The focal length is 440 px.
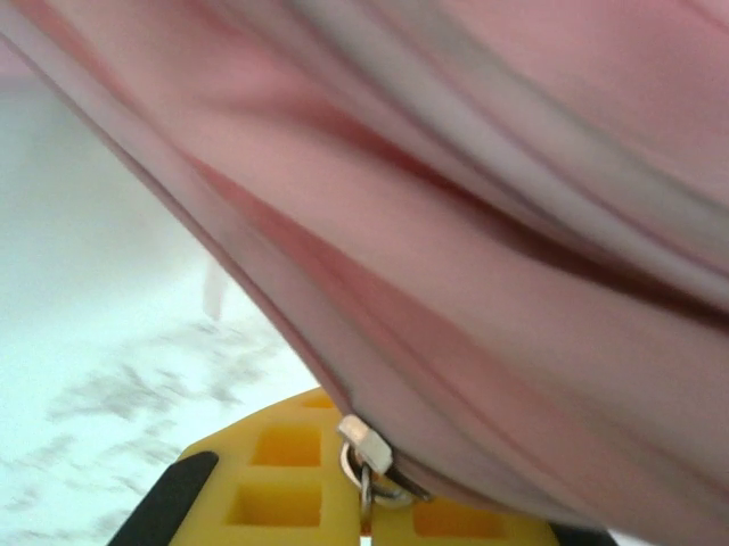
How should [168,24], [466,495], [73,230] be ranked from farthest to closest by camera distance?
1. [73,230]
2. [168,24]
3. [466,495]

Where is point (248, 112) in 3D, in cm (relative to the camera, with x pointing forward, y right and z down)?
(12.1, -3.1, -4.4)

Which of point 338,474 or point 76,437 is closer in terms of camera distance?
point 338,474

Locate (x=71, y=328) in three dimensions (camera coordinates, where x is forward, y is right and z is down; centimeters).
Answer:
(15.6, -10.4, 2.0)

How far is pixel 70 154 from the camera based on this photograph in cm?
14.3

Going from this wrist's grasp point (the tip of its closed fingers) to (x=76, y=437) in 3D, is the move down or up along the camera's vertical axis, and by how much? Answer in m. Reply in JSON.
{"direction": "down", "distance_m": 0.033}

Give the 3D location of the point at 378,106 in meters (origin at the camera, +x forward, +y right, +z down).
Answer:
(0.128, 0.005, -0.048)

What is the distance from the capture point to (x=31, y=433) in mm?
165

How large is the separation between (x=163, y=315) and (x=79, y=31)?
89mm

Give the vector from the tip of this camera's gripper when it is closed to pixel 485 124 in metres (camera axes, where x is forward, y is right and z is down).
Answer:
(0.032, 0.035, -0.072)

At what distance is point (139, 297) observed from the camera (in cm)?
15.5

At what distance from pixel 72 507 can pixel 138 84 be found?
6.39 inches

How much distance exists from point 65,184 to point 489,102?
13.8 cm

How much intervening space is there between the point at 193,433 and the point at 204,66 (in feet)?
0.421

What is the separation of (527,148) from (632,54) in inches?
1.69

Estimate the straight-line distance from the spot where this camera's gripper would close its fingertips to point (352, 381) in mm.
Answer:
33

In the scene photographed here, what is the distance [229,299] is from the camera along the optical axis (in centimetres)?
15.7

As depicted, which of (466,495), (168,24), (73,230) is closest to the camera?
(466,495)

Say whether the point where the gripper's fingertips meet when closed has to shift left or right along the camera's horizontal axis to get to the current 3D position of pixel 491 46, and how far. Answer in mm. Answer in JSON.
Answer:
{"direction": "right", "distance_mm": 37}

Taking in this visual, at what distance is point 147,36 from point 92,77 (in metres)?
0.018

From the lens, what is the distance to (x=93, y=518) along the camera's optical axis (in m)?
0.174

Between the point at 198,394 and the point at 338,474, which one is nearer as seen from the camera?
the point at 338,474

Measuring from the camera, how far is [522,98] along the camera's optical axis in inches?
5.07

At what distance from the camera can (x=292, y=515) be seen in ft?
0.202

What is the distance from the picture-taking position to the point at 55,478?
16.9cm

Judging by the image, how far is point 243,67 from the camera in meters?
0.123
